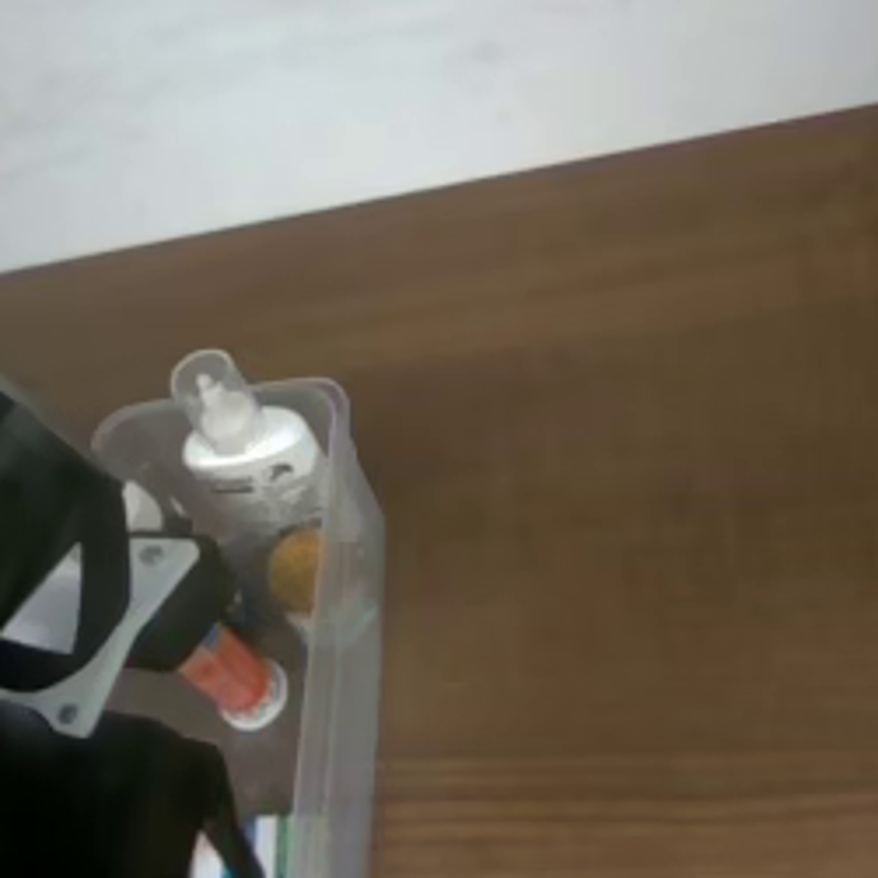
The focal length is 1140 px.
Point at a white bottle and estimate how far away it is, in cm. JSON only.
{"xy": [250, 445], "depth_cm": 52.6}
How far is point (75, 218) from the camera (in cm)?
79.5
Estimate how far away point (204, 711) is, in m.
0.552
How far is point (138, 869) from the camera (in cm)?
30.0
